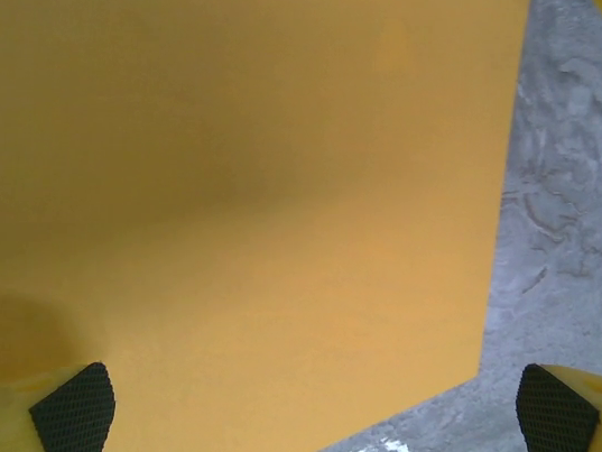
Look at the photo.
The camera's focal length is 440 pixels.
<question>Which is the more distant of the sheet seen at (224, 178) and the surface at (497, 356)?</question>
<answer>surface at (497, 356)</answer>
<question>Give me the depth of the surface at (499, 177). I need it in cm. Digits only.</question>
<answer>18.6</answer>
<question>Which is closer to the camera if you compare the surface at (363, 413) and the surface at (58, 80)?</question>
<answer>surface at (58, 80)</answer>
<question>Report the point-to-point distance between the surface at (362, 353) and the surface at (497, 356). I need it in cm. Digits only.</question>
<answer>9.6</answer>
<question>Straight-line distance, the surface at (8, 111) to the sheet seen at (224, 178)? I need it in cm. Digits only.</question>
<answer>4.8</answer>
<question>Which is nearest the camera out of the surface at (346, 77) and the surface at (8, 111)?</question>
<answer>surface at (8, 111)</answer>
